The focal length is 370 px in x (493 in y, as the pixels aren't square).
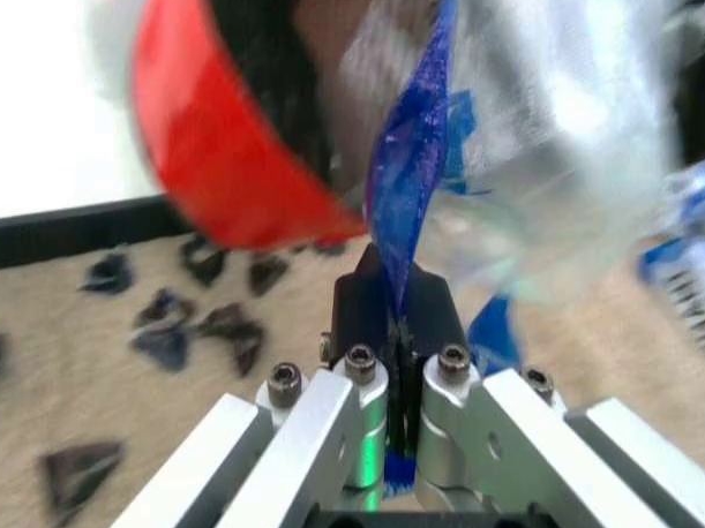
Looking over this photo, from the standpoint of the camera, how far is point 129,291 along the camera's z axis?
45.3 centimetres

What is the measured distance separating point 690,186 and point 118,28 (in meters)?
1.022

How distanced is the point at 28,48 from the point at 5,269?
20.0 centimetres

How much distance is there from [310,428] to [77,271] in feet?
1.636

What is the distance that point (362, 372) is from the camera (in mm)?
90

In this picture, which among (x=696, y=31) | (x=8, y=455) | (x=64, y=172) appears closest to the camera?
(x=696, y=31)

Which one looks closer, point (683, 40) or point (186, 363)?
point (683, 40)

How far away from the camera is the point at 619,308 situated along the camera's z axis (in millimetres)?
649

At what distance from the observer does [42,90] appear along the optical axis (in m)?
0.366

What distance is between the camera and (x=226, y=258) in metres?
0.516

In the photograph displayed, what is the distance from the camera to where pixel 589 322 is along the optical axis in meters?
0.610

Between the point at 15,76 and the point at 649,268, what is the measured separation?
966 millimetres

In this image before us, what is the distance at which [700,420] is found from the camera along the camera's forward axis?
53.7cm

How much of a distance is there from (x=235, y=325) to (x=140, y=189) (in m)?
0.176

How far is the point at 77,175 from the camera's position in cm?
42.1

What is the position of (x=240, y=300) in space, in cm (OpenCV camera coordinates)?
(-14.3, 3.5, 48.4)

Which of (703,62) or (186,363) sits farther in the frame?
(186,363)

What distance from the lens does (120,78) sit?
39.4 cm

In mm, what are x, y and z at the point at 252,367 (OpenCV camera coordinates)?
(-115, 90, 434)

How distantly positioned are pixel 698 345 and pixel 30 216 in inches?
38.62

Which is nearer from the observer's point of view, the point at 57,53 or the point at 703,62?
the point at 703,62

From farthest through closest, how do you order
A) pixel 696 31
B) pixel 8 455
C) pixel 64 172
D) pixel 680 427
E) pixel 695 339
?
pixel 695 339
pixel 680 427
pixel 64 172
pixel 8 455
pixel 696 31

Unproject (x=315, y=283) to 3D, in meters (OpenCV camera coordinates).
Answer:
(-0.051, 0.021, 0.531)
